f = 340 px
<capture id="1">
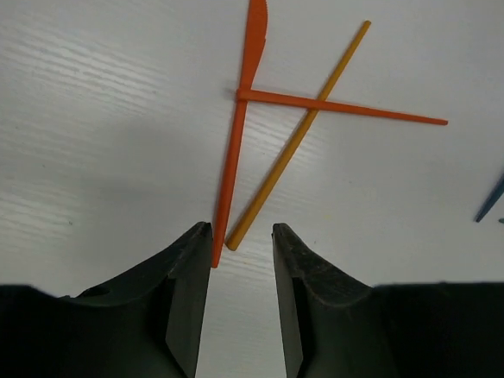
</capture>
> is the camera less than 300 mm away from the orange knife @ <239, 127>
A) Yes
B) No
A
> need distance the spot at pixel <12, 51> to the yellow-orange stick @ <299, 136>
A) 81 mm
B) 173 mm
B
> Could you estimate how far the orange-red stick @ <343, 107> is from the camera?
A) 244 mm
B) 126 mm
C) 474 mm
A
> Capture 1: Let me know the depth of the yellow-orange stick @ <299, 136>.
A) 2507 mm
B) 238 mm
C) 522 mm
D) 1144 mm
B
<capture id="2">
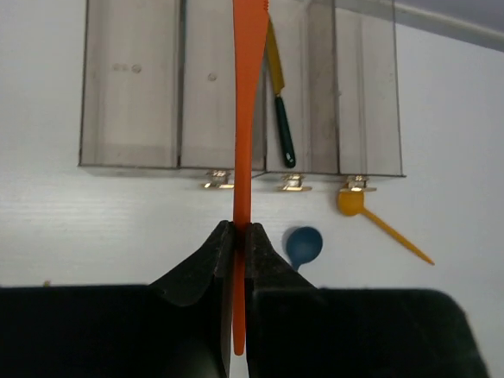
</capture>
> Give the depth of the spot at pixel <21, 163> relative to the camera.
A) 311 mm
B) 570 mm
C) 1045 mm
A
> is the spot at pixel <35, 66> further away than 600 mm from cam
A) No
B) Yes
A
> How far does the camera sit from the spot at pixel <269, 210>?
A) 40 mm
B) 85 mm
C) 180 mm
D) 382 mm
D
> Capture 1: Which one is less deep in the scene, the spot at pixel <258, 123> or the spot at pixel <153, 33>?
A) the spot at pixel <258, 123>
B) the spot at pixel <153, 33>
B
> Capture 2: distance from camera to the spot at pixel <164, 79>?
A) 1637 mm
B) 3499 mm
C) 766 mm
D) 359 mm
D
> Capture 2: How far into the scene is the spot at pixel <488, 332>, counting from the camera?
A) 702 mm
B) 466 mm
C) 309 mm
B
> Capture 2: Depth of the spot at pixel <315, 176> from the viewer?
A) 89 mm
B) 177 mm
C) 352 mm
C
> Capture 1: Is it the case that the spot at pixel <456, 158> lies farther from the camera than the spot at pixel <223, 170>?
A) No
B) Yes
B
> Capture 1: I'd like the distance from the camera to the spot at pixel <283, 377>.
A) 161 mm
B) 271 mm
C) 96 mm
B
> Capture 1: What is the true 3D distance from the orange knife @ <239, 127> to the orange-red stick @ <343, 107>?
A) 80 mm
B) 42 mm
A
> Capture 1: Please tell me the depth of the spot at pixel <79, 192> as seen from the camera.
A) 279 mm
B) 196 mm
B
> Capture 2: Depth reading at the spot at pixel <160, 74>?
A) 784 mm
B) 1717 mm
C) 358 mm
C
